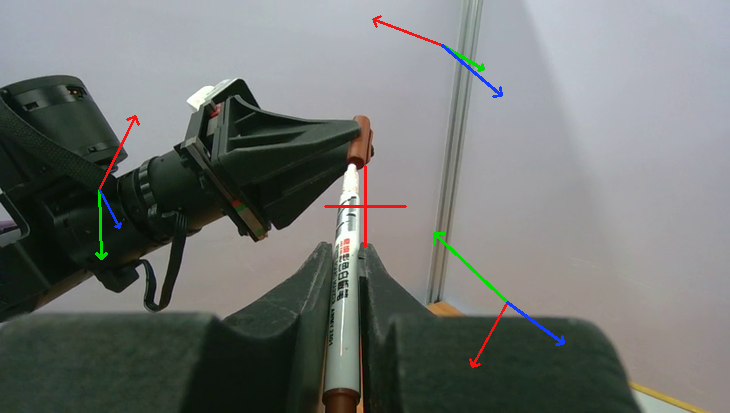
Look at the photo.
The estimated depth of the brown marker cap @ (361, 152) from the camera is 8 in.
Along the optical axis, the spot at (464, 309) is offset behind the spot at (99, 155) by 28 in.
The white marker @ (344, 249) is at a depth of 5 in.
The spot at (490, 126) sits 33 in from the camera.
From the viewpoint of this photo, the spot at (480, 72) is 33 in away.
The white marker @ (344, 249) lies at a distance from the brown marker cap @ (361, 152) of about 3 in.
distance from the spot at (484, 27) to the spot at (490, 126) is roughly 9 in
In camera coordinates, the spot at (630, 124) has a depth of 24 in.
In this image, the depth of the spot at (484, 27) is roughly 32 in.
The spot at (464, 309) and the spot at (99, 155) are 35 in apart.
